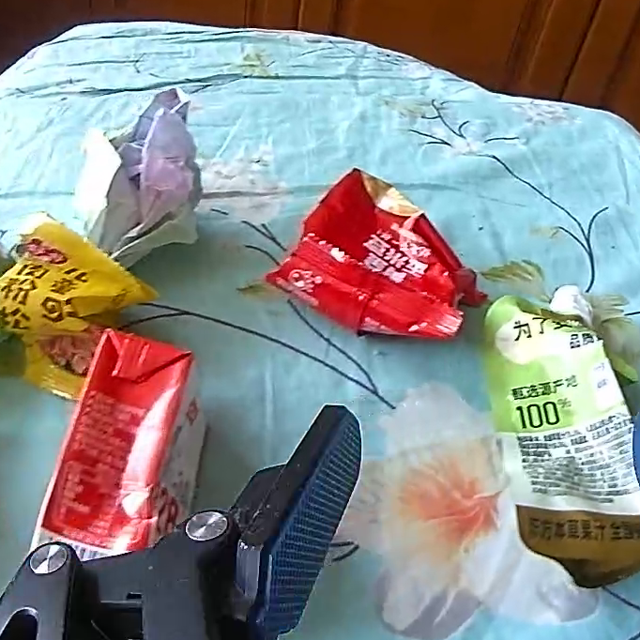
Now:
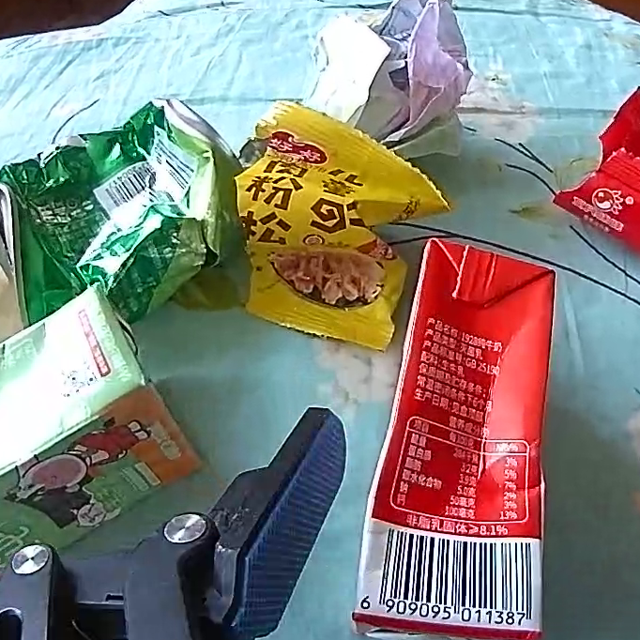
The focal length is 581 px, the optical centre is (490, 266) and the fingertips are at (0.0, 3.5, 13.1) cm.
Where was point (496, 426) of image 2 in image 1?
[132, 471]
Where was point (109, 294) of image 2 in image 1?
out of view
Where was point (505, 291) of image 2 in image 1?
[152, 369]
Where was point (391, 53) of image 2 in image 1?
[131, 160]
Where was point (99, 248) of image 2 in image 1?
out of view
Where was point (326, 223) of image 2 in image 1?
[51, 316]
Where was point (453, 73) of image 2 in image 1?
[180, 176]
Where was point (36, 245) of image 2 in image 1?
out of view
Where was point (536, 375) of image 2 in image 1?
[164, 435]
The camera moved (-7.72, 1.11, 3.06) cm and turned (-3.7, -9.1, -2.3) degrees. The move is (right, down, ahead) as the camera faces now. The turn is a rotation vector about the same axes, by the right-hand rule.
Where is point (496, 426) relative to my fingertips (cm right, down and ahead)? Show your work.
Same point in image 1: (132, 471)
Lens distortion: too large to triangulate
Depth ≈ 11.0 cm
Right of the camera = (x − centre x) × depth ÷ focal length = (496 − 490) × 11.0 ÷ 581 = 0.1 cm
Down from the camera = (y − centre y) × depth ÷ focal length = (426 − 266) × 11.0 ÷ 581 = 3.0 cm
From the fingertips = (right, down, depth) − fingertips = (0.1, 3.0, 11.0) − (0.0, 3.5, 13.1) = (0.1, -0.5, -2.1) cm
If I closed now, would that point be between the fingertips? yes
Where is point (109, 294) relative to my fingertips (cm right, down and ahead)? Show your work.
Same point in image 1: out of view, so can't triangulate
Depth ≈ 12.7 cm
Right of the camera ≈ -9.9 cm
Down from the camera ≈ 0.7 cm
From the fingertips = (right, down, depth) − fingertips = (-9.9, 0.7, 12.7) − (0.0, 3.5, 13.1) = (-9.9, -2.8, -0.4) cm
If I closed now, would that point be between the fingertips? no
